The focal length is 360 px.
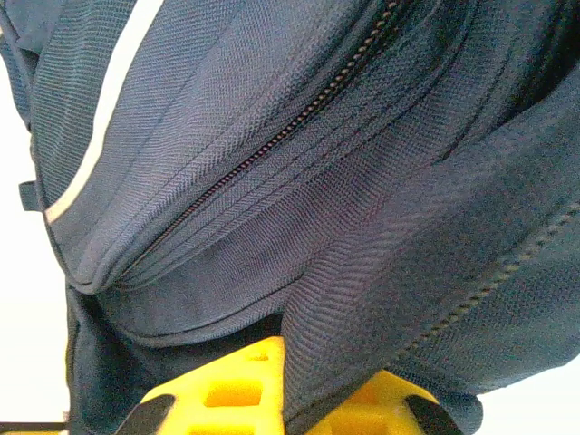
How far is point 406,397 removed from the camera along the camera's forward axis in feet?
0.208

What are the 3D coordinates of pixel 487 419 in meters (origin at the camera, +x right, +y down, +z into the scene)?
(0.085, 0.086, 0.152)

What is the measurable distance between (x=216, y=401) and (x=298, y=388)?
0.019 m

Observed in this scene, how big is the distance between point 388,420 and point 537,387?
0.121 m

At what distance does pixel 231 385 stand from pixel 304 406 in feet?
0.060

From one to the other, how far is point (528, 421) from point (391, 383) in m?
0.119

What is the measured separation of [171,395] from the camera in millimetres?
64

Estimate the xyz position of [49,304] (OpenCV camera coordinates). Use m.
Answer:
(-0.256, 0.089, 0.377)

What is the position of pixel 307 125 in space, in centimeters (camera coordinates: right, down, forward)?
(0.4, -2.4, 9.2)

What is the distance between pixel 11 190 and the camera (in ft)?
1.284

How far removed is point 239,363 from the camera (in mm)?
76

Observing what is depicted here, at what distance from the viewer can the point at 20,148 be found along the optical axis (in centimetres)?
36.5

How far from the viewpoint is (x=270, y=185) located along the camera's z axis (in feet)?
0.331

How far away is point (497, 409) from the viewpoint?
15.0 centimetres

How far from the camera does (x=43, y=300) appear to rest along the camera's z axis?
0.383 meters

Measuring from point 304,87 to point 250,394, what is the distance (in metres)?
0.068

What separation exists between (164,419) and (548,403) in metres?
0.152

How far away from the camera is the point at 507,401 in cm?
14.7
